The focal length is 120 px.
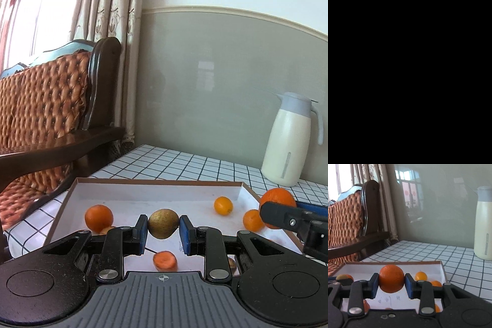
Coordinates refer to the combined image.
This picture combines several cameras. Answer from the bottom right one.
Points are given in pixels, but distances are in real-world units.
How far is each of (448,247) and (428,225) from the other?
164 millimetres

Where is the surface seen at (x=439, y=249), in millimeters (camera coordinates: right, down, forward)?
(138, 17, 553)

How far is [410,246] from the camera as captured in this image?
0.628m

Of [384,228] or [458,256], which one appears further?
[384,228]

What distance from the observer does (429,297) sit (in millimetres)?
72

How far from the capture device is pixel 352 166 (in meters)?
0.705

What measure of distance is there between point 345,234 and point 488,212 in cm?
79.7

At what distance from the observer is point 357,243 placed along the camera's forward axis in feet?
1.801

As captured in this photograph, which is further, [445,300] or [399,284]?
[399,284]

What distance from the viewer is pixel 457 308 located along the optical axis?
5.8cm

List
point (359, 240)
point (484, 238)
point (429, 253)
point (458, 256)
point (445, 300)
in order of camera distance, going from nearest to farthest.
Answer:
point (445, 300) < point (484, 238) < point (458, 256) < point (429, 253) < point (359, 240)

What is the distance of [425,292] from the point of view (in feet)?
0.259

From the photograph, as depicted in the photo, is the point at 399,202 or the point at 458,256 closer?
the point at 458,256

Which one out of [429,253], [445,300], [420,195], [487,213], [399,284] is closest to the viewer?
[445,300]

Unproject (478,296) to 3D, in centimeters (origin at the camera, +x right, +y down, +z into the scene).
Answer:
(17.4, 12.0, 25.1)

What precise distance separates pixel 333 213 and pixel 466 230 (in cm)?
103.2

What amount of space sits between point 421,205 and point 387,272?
575 millimetres

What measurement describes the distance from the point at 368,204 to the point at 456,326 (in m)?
0.702

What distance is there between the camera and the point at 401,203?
70.5 cm

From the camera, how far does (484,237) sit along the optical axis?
1.262 ft

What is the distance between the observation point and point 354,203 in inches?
26.38

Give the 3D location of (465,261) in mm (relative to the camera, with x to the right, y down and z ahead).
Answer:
(208, 56, 420)

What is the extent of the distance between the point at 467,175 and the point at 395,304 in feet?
1.912
